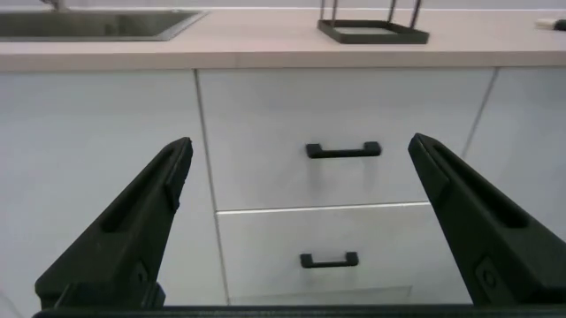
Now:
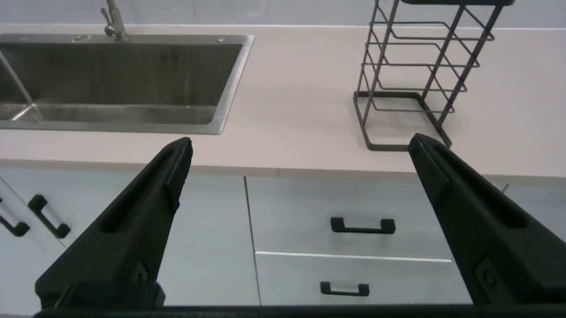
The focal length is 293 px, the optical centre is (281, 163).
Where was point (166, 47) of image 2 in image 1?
[113, 15]
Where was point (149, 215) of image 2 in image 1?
on the gripper
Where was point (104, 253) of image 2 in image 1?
on the gripper
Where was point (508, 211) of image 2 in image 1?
on the gripper
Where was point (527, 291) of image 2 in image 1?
on the gripper
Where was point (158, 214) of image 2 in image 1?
on the gripper
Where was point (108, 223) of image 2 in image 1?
on the gripper
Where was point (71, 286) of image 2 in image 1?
on the gripper
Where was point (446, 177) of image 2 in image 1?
on the gripper
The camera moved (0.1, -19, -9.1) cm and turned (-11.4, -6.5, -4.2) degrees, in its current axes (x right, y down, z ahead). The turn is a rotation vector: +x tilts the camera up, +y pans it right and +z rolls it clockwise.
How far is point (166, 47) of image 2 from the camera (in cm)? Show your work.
Match in image 1: (113, 15)
Lens distortion: small
With the camera's turn undone = (113, 15) rotated by (11.4, 6.5, 4.2) degrees = (150, -68)
Parallax in y = -68 - 47 = -115 px
Pixels from centre = -68 - 163 = -231 px
Depth = (focal length * move down - pixels from centre * move ahead) / parallax = (293 * (-19) - (-231) * (-9.1)) / (-115) = (-5567 - 2102.1) / (-115) = -7669.1 / (-115) = 66.7 cm
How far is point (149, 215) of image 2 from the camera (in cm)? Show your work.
Match in image 1: it moves with the camera, so can't triangulate
Estimated depth ≈ 8.7 cm
